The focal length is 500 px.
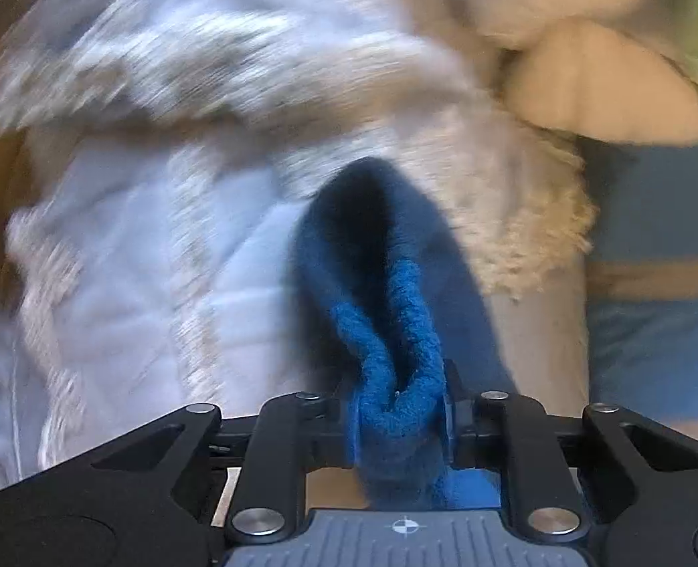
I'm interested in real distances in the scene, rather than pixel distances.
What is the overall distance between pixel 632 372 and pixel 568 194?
229mm

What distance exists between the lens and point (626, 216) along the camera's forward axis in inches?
19.42

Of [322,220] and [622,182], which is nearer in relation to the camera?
[322,220]

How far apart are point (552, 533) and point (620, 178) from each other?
1.743 ft

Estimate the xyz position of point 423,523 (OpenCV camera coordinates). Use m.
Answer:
(0.010, 0.033, 0.063)

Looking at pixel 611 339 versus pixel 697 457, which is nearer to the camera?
pixel 697 457

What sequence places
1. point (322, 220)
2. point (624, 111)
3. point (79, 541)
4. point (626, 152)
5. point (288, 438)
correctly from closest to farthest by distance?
point (79, 541)
point (288, 438)
point (322, 220)
point (624, 111)
point (626, 152)

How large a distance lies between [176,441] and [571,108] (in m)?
0.422

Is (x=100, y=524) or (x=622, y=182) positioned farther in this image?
(x=622, y=182)

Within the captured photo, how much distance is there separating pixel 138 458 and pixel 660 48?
1.432ft

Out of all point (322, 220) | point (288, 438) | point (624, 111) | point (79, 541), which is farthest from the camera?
point (624, 111)

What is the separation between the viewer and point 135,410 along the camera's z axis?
0.154m

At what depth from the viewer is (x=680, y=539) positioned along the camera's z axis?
0.161 feet

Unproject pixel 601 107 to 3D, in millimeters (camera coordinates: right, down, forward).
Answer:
(220, -156, 380)

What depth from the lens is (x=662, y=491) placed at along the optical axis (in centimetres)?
6.0

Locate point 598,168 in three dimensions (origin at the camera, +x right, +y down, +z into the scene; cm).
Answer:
(28.0, -12.9, 50.2)

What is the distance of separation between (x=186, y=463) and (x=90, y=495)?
0.060 ft

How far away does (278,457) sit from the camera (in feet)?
0.265

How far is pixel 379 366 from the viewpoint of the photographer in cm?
13.1

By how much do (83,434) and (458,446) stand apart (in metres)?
0.132

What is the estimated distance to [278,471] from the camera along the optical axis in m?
0.077

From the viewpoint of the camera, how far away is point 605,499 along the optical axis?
72 millimetres

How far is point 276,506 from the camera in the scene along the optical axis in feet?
0.222
